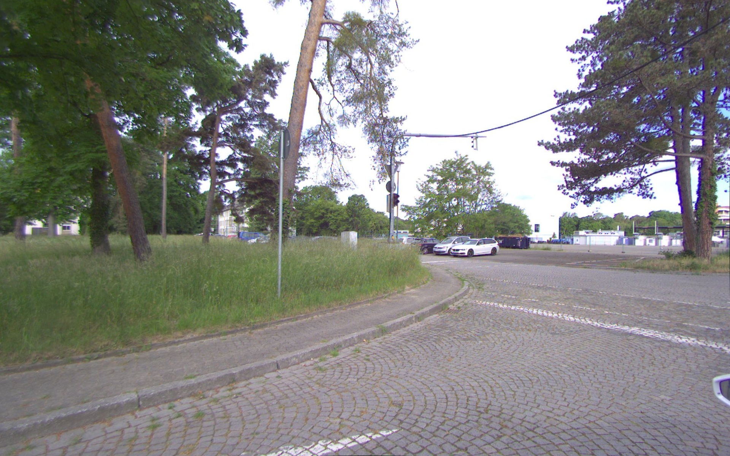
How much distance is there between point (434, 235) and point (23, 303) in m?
37.3

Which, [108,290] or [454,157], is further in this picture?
[454,157]

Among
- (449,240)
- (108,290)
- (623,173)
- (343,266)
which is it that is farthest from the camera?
(449,240)

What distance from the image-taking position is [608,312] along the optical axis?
764cm

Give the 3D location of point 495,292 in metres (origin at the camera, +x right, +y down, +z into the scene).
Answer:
(3.57, 1.65, 10.46)

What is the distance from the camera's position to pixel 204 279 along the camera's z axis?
6408 mm

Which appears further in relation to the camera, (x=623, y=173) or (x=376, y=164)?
(x=623, y=173)

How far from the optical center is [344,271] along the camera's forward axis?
8.59m

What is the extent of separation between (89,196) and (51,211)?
55.8 meters

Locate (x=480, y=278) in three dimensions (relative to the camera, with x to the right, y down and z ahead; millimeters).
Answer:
(4227, 1729, 14062)

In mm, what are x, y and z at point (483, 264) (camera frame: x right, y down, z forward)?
(5996, 1697, 19430)

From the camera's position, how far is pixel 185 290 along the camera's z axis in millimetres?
6790

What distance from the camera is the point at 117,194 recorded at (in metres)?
10.6

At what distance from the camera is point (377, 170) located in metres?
13.4

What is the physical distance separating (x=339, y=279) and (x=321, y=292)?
94cm

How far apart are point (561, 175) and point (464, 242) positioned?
8440 millimetres

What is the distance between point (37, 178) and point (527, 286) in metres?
16.7

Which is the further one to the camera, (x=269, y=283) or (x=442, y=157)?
(x=442, y=157)

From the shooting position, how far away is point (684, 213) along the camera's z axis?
22.7m

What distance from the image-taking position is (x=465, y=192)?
4017 cm

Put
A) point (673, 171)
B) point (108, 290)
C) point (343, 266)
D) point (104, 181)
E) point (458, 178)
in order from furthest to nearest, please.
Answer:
point (458, 178) > point (673, 171) > point (104, 181) > point (343, 266) > point (108, 290)

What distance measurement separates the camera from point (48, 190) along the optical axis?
12789mm

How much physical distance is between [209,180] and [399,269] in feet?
67.3
